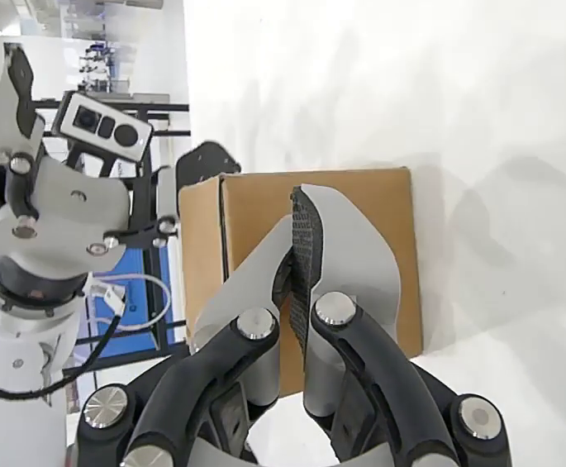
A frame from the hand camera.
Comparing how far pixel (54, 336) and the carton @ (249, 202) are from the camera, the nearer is the carton @ (249, 202).
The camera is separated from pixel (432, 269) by 16.0 cm.
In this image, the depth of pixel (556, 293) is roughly 11.1 cm.
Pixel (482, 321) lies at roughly 13.9 cm from the camera.
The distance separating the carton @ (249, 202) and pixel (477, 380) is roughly 10.8 cm.
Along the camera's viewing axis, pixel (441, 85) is 14.1 cm out.
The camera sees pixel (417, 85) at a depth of 15.3 cm.
